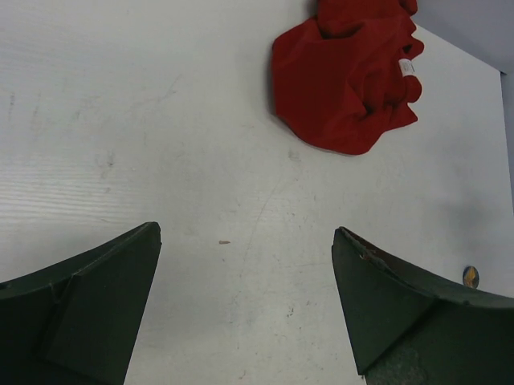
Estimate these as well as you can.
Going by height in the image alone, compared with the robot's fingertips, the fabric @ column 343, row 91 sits higher.
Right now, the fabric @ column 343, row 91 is 22.4 cm from the gripper tips.
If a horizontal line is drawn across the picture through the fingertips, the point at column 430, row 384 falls below it.
